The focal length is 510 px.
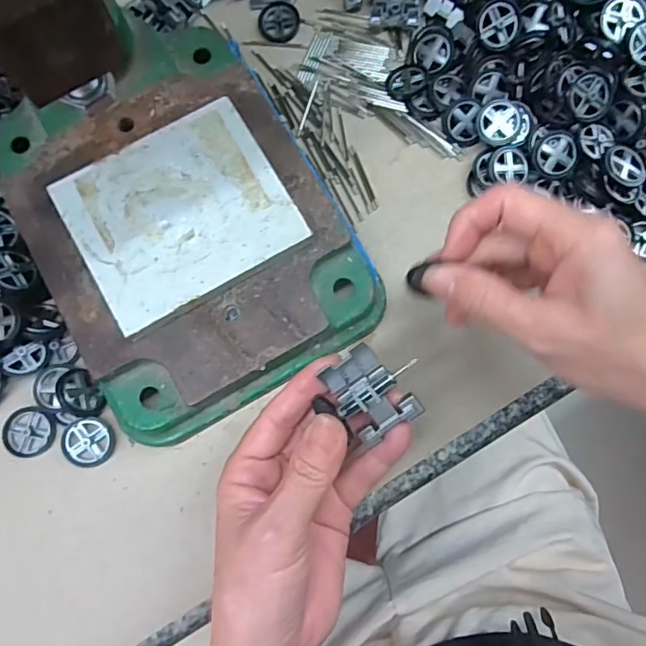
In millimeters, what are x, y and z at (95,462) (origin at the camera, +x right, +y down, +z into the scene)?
(-128, 78, 288)

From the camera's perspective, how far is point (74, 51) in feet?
0.472

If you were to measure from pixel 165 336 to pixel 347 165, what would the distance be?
0.517ft

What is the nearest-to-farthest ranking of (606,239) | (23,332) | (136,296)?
(606,239) → (136,296) → (23,332)

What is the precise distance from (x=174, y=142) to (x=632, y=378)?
0.807 ft

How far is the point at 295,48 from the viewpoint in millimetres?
344

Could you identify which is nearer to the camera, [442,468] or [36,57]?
[36,57]

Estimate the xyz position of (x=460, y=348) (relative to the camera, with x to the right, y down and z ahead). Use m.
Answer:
(0.081, 0.015, 0.297)

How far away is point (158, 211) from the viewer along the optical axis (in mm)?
266

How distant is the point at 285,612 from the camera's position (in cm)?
21.2

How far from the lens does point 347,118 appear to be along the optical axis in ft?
1.095

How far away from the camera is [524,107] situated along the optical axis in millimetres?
312

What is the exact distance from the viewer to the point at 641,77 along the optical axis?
11.73 inches

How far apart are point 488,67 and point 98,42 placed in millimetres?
251

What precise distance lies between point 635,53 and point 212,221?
0.261m

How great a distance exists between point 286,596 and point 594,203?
0.890 feet

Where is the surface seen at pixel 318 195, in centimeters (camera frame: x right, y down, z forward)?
(-0.3, -6.9, 28.0)

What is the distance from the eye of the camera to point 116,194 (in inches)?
10.57

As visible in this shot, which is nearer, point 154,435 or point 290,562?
point 290,562

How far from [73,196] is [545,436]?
42.7 centimetres

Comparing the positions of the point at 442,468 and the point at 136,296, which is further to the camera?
the point at 442,468

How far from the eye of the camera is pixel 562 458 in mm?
452

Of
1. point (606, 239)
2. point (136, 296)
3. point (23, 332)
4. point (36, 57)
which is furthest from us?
point (23, 332)
